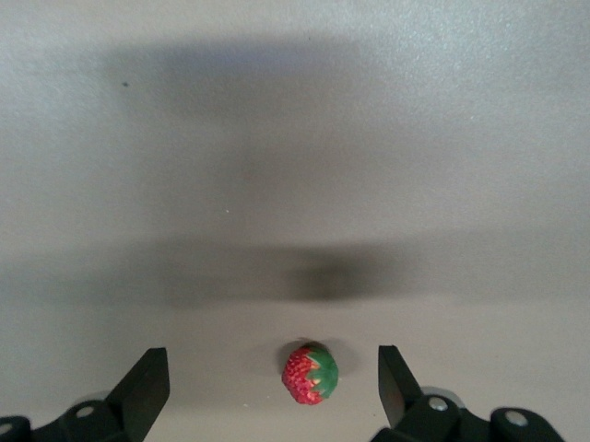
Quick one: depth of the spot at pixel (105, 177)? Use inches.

About 7.5 in

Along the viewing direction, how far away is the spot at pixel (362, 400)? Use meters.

About 0.241 m

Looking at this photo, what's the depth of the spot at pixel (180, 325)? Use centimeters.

About 22.8 cm

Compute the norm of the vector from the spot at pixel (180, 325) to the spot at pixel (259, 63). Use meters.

About 0.164 m

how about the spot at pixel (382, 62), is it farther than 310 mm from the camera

No

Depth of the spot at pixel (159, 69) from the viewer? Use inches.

About 6.5 in

